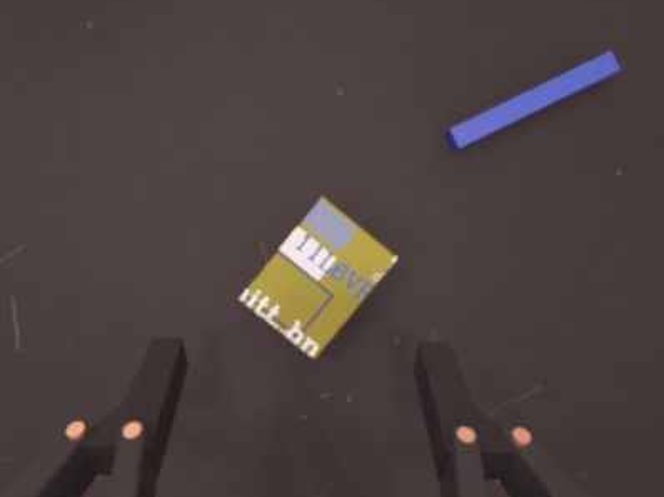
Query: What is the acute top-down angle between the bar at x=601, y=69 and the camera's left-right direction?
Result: 26 degrees.
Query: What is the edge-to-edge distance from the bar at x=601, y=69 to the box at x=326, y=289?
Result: 5.7cm.
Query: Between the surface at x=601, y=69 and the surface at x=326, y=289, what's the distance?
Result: 16.1cm.
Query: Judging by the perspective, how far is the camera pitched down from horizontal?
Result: 87 degrees.
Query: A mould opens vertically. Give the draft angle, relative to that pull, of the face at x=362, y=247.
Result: 90 degrees.
